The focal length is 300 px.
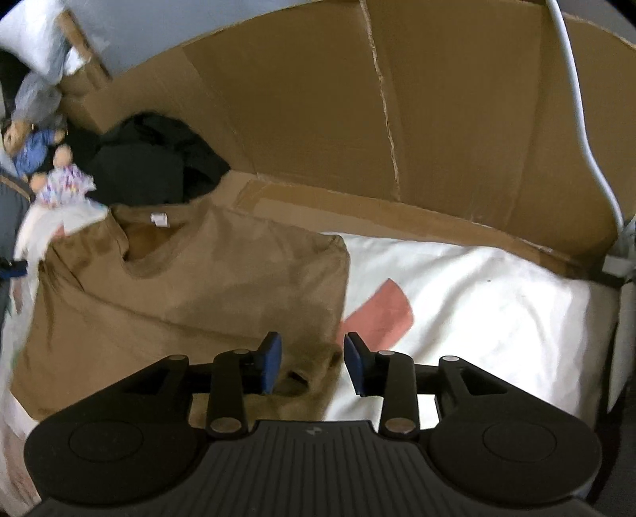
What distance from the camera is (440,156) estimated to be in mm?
231

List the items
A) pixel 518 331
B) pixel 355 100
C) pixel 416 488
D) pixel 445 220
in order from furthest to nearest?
pixel 445 220
pixel 355 100
pixel 518 331
pixel 416 488

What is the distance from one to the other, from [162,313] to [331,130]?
0.272 metres

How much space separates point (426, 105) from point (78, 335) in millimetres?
522

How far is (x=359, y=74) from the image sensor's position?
0.652 ft

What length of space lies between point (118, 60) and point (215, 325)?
51.5 centimetres

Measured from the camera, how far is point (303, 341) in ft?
0.782

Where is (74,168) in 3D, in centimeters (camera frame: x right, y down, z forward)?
(-64.4, -26.8, 54.7)

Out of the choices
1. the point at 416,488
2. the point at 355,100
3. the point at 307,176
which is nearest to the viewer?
the point at 416,488

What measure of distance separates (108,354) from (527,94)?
0.493 metres

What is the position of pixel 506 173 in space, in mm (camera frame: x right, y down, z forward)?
(159, -81, 204)

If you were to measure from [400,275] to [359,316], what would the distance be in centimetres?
4.9

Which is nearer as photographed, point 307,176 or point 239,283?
point 239,283

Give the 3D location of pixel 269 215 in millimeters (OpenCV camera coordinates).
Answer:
(-61, -69, 367)

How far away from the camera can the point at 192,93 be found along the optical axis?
328mm

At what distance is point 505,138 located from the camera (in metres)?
0.177

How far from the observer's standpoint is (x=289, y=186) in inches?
15.06

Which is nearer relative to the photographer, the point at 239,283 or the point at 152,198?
the point at 239,283

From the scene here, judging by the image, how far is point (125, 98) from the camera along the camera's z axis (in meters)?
0.391

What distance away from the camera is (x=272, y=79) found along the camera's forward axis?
24.4 cm

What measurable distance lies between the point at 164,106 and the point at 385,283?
0.437 m

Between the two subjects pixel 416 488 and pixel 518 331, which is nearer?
pixel 416 488

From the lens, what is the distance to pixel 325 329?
239 mm
